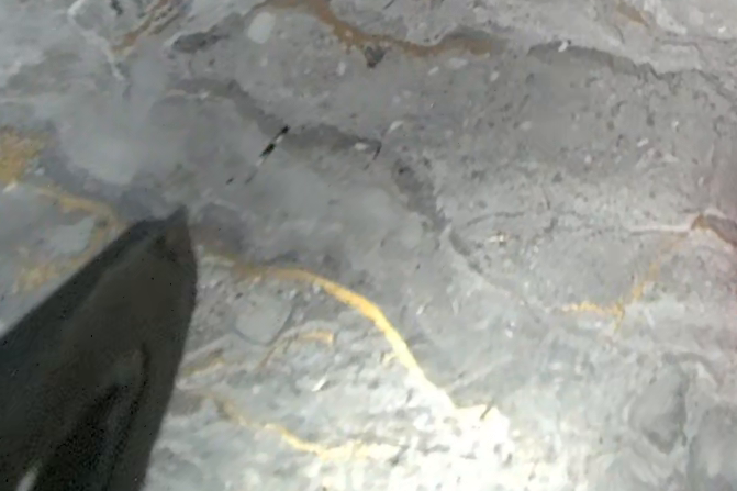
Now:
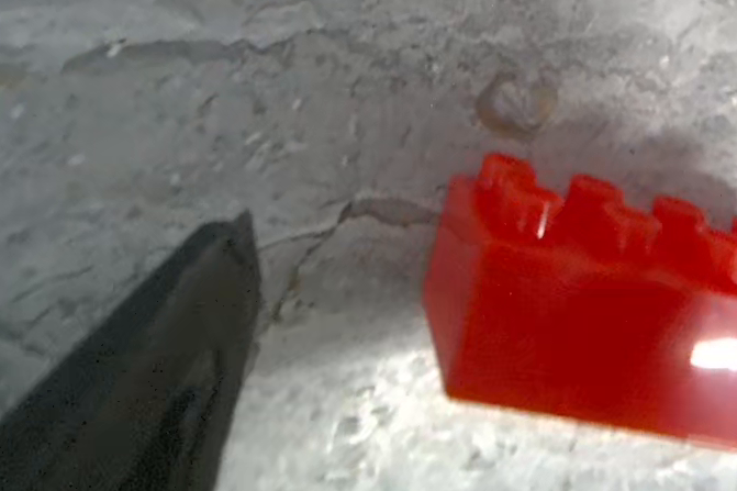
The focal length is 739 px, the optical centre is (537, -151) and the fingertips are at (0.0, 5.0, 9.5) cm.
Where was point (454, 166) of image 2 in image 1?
out of view
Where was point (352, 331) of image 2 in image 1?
[687, 319]
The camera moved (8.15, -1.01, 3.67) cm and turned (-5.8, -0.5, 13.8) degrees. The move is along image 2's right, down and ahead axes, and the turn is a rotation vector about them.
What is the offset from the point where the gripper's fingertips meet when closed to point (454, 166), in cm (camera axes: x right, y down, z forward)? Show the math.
In image 1: out of view, so can't triangulate
Depth ≈ 12.9 cm
Right of the camera ≈ -1.4 cm
Down from the camera ≈ 5.2 cm
Offset = (right, down, depth) − fingertips = (-1.4, 5.2, 12.9) − (0.0, 5.0, 9.5) = (-1.4, 0.2, 3.4) cm
Would closing now pinch that exact spot? no
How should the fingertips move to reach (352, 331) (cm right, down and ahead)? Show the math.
In image 1: (687, 319)
Lens distortion: small
Without the rotation = (687, 319) rotated by (5.8, 0.5, -13.8) degrees = (779, 175)
Shift in x = 779 − 352 = 427 px
Pixels from centre = 779 − 537 = 242 px
Depth = (focal length × move right − pixels from centre × move ahead) ÷ shift = (739 × 8.15 − 242 × 3.67) ÷ 427 = (6022.85 − 888.14) ÷ 427 = 5134.71 ÷ 427 = 12.0 cm
Right of the camera ≈ -3.0 cm
Down from the camera ≈ 7.3 cm
Offset = (right, down, depth) − fingertips = (-3.0, 7.3, 12.0) − (0.0, 5.0, 9.5) = (-3.0, 2.3, 2.5) cm
Would closing now pinch that exact spot? no
